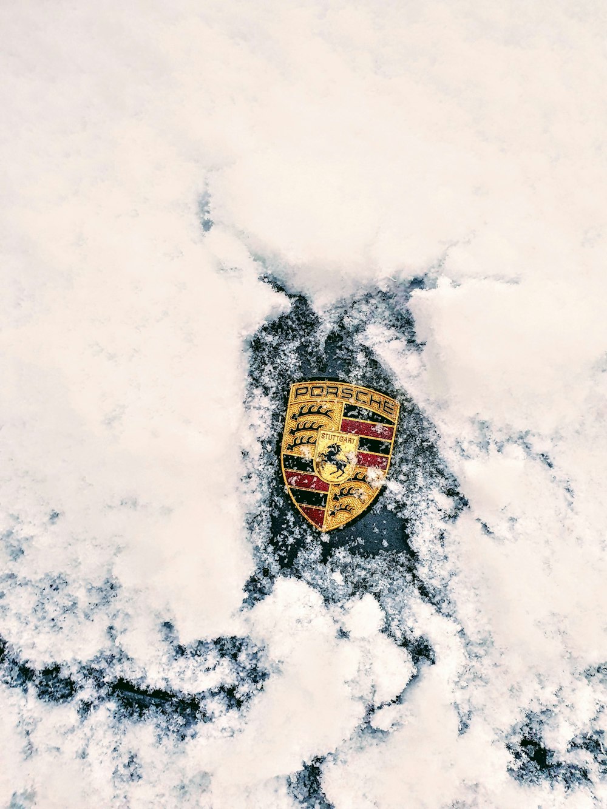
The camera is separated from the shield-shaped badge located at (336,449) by 20.4 cm.
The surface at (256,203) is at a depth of 19.2 cm.
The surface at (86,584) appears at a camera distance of 19.7 cm.
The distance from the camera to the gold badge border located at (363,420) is 20.5 cm.
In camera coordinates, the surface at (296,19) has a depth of 19.3 cm.
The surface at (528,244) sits 19.0 cm from the camera.
